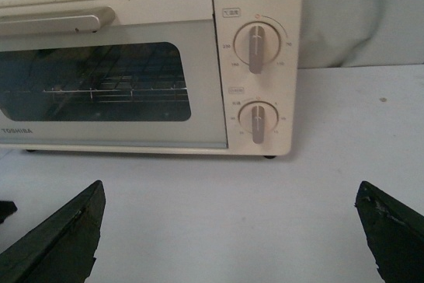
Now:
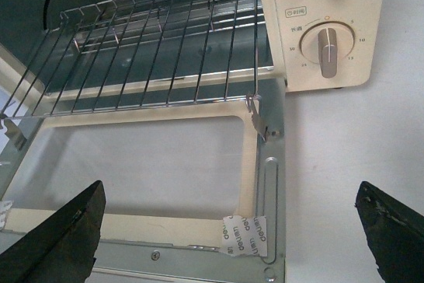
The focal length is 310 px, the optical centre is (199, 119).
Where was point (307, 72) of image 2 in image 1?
[244, 139]
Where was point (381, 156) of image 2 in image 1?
[296, 214]
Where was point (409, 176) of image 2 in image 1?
[316, 231]
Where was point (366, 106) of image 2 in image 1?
[289, 174]
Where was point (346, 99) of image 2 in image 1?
[275, 167]
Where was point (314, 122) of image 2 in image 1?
[247, 183]
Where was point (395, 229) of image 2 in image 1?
on the gripper
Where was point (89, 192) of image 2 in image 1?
on the gripper
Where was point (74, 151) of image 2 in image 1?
[29, 186]
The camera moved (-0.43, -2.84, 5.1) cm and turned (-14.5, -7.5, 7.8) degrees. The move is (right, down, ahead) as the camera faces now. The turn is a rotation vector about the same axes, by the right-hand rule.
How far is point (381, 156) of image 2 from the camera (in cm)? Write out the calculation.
In image 1: (296, 214)
Lens distortion: small
Corrected for the turn = (296, 214) rotated by (14.5, 7.5, -7.8) degrees = (345, 119)
Shift in y = 119 - 156 = -37 px
Pixels from centre = 119 - 119 = 0 px
Depth = (focal length * move down - pixels from centre * move ahead) / shift = (310 * (-2.84) - 0 * 5.1) / (-37) = (-880.4 - 0) / (-37) = -880.4 / (-37) = 23.8 cm
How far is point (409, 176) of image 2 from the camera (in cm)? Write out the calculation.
In image 1: (316, 231)
Lens distortion: small
Corrected for the turn = (316, 231) rotated by (14.5, 7.5, -7.8) degrees = (367, 133)
Shift in y = 133 - 176 = -43 px
Pixels from centre = 133 - 119 = 14 px
Depth = (focal length * move down - pixels from centre * move ahead) / shift = (310 * (-2.84) - 14 * 5.1) / (-43) = (-880.4 - 71.4) / (-43) = -951.8 / (-43) = 22.1 cm
